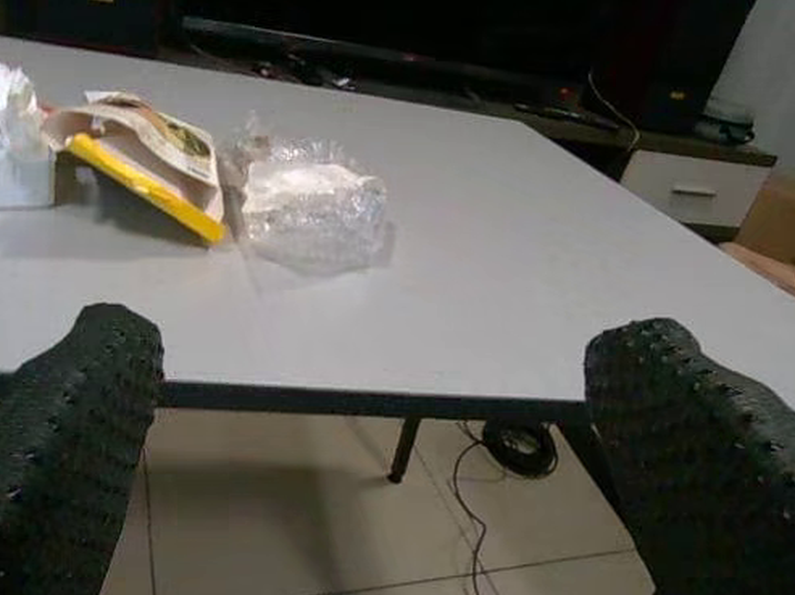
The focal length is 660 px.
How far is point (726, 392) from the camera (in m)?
0.075
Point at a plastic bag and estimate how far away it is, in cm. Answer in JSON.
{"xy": [312, 212], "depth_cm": 44.0}
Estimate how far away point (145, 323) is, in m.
0.094
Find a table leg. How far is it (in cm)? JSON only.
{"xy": [408, 431], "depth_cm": 125.3}
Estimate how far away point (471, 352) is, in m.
0.374
